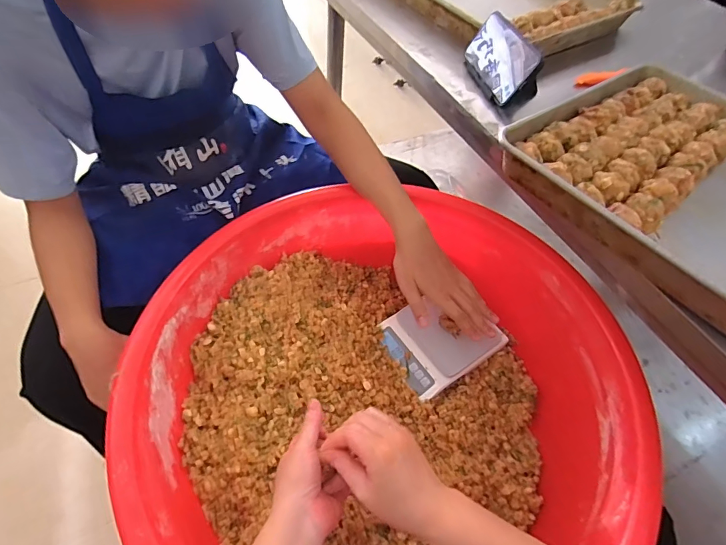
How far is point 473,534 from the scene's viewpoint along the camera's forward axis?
1.224 ft

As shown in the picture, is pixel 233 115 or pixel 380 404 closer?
pixel 380 404

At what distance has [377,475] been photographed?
387 mm

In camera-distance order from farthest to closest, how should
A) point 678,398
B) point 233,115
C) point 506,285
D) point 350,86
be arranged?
point 350,86 > point 678,398 > point 233,115 > point 506,285

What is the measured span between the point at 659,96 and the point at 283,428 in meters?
0.736

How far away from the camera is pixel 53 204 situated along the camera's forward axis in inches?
25.47

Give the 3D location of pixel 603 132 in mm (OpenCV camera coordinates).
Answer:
(319, -186, 549)

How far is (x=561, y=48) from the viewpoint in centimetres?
72.8

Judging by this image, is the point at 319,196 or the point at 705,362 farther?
the point at 319,196

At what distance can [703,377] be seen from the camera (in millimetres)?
436

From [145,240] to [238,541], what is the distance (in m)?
0.494

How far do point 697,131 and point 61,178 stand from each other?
928 millimetres

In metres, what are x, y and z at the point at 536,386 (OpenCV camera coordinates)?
(0.276, 0.181, 0.656)

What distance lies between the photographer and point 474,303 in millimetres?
627

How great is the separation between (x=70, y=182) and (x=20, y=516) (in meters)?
0.793

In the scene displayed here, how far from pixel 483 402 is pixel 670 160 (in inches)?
16.55

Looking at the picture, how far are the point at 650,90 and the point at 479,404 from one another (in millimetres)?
546

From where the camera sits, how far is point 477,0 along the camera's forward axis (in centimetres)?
83.4

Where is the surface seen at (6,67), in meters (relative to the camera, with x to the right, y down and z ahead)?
(-0.447, -0.257, 0.523)

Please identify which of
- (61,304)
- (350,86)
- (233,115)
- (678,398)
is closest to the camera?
(61,304)

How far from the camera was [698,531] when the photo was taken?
84.4cm

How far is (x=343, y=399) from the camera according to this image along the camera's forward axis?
23.18 inches
